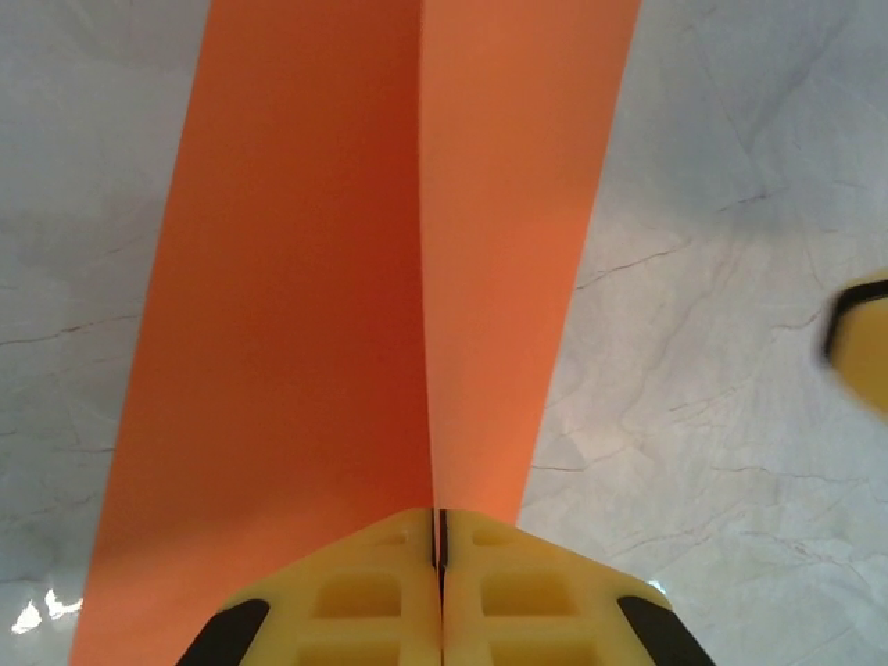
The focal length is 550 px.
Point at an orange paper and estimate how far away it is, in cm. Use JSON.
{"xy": [303, 325], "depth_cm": 11.1}
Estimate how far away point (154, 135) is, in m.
0.10
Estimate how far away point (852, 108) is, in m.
0.19
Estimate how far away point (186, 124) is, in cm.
9.7
